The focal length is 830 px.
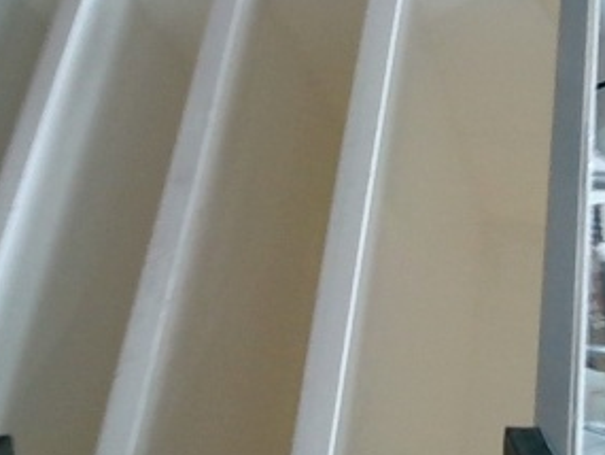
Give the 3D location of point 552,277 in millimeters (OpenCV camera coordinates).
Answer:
(73, 14, 243)

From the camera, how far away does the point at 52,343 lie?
0.317 metres

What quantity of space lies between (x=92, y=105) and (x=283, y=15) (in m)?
0.086

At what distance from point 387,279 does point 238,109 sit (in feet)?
0.287

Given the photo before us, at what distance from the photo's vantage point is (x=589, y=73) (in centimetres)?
26.0

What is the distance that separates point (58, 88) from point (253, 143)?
3.24 inches

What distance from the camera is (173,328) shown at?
27.9cm

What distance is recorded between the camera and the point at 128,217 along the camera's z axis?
0.328 metres

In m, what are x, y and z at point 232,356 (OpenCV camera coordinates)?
(-0.024, 0.043, 0.286)

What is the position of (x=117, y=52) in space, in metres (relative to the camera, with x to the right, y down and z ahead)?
(-0.079, -0.075, 0.345)

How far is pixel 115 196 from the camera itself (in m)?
0.330

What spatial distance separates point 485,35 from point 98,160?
0.534ft

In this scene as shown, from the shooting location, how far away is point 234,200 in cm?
30.0

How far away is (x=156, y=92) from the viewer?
34.5 centimetres

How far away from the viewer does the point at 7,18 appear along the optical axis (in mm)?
367

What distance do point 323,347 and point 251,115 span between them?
0.101 m

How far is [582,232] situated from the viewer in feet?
0.802
